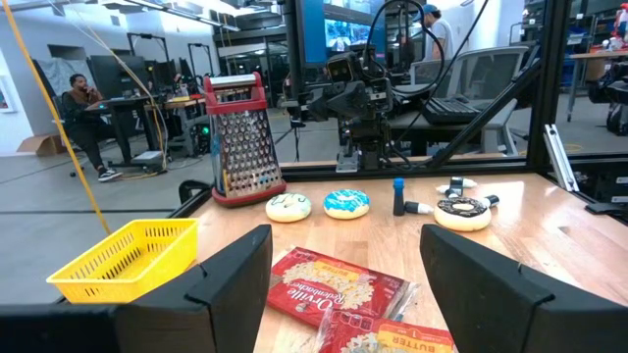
**What distance is the packet @ <338, 284> from the camera at?**
36.1 cm.

